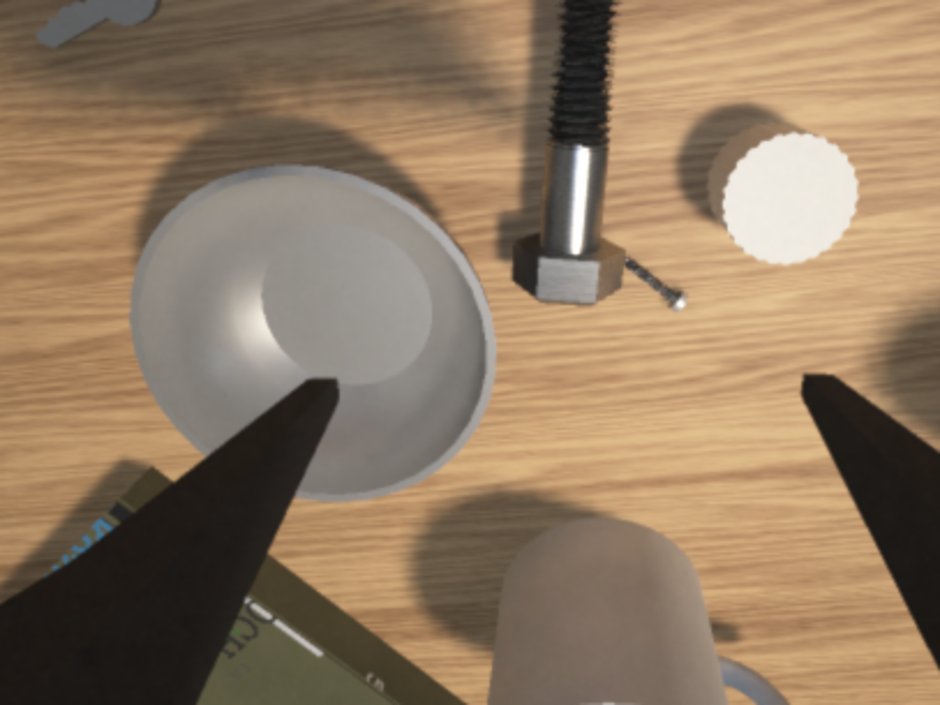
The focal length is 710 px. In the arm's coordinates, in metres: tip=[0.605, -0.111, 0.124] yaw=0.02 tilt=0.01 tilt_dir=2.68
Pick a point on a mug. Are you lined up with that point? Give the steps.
Mug: pixel (620, 650)
Spot straight below the gripper: (570, 233)
Offset right in the picture ≈ 0.015 m
Offset up in the picture ≈ -0.123 m
Picture right, in the arm's axes = (cos(yaw), sin(yaw)) = (cos(0.02), sin(0.02)) = (1.000, 0.020)
Picture up, in the arm's axes = (-sin(yaw), cos(yaw)) = (-0.020, 1.000)
Move = offset right × picture right + offset up × picture up = 0.015 × (1.000, 0.020) + (-0.123) × (-0.020, 1.000) = (0.017, -0.123) m
New position = tip + move = (0.605, -0.111) + (0.017, -0.123) = (0.622, -0.234) m
Distance to move = √(0.017² + (-0.123)²) = 0.124 m
Lined up (within 0.02 m)? 0.124 ≥ 0.02, so no
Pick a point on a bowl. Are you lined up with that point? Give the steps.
Bowl: pixel (317, 308)
Spot straight below the gripper: (570, 233)
Offset right in the picture ≈ -0.090 m
Offset up in the picture ≈ -0.032 m
Picture right, in the arm's axes = (cos(yaw), sin(yaw)) = (cos(0.02), sin(0.02)) = (1.000, 0.020)
Picture up, in the arm's axes = (-sin(yaw), cos(yaw)) = (-0.020, 1.000)
Move = offset right × picture right + offset up × picture up = -0.090 × (1.000, 0.020) + (-0.032) × (-0.020, 1.000) = (-0.089, -0.034) m
New position = tip + move = (0.605, -0.111) + (-0.089, -0.034) = (0.516, -0.145) m
Distance to move = √((-0.089)² + (-0.034)²) = 0.095 m
Lined up (within 0.02 m)? 0.095 ≥ 0.02, so no
